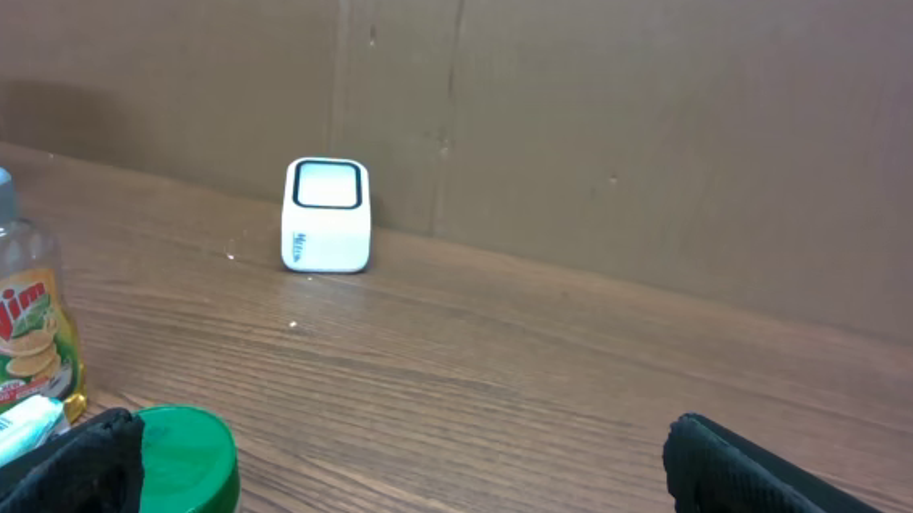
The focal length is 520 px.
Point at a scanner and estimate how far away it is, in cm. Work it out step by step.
Location: (327, 214)
Opposite edges: (280, 215), (371, 215)
Size in the image = 371 - 280 = 91 px
Physical size ≈ 9.0 cm
Depth = focal length × physical size / size in the image = 520 × 9.0 / 91 = 51.4 cm
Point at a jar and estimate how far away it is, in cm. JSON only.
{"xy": [182, 467], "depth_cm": 20.3}
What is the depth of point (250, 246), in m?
0.582
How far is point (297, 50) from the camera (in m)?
0.632
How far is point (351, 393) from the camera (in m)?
0.381
